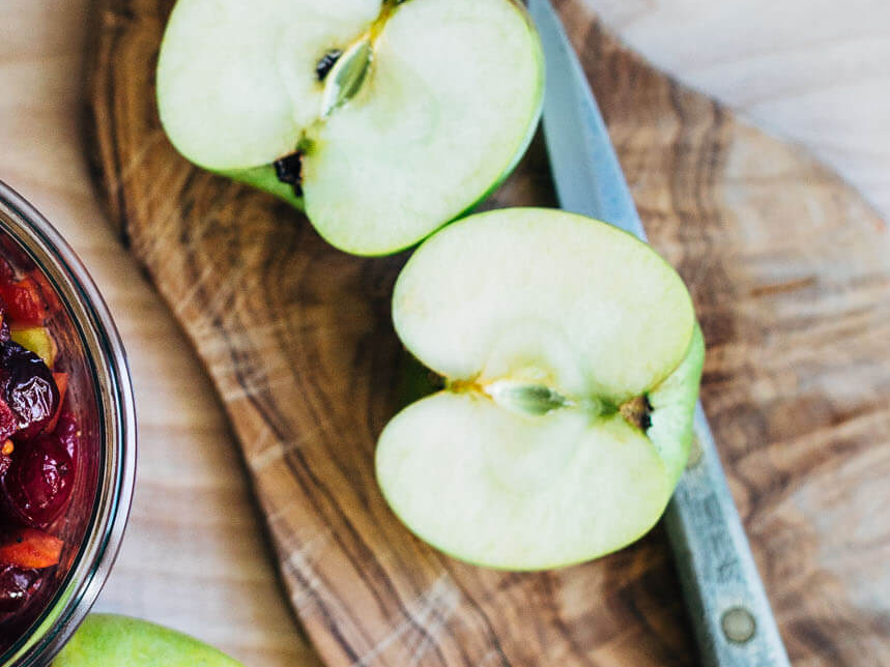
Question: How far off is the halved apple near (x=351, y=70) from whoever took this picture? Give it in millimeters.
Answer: 379 mm

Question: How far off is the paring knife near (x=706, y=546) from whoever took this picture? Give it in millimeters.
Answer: 390 mm

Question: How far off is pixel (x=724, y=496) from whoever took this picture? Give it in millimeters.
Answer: 392 mm

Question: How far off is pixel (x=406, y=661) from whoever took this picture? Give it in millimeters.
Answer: 395 mm

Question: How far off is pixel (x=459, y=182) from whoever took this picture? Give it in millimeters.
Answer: 372 mm

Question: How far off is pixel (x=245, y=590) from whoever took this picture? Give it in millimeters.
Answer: 398 mm

